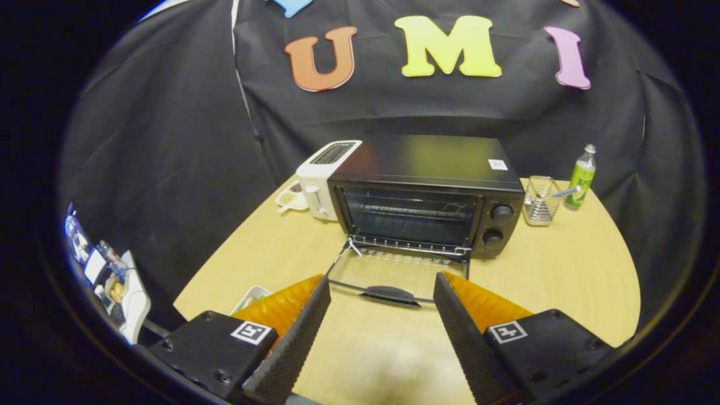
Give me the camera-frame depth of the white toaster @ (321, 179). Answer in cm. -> approx. 48.2 cm
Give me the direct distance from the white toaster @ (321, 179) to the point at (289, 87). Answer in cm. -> approx. 60.8 cm
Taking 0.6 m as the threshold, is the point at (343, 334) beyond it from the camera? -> no
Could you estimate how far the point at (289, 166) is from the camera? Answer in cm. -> approx. 100.4 cm
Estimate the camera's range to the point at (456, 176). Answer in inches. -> approx. 13.0 in
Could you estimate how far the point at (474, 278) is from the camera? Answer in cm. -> approx. 35.5 cm
